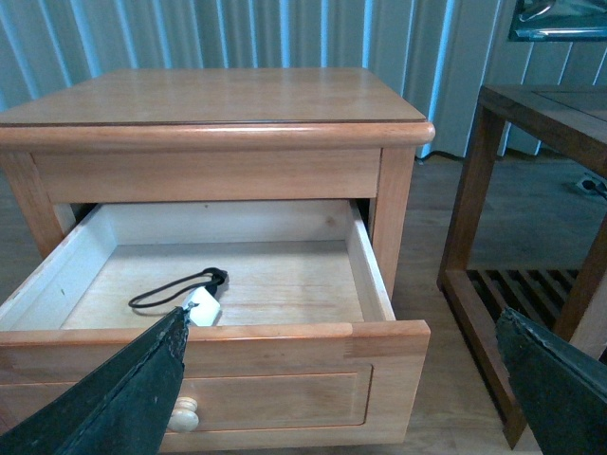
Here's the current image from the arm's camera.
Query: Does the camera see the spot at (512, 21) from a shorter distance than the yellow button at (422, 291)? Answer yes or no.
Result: I can't tell, because I don't see any yellow button.
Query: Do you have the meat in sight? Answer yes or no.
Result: No.
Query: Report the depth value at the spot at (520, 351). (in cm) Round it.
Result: 9 cm.
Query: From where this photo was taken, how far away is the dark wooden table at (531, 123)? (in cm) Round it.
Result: 54 cm.
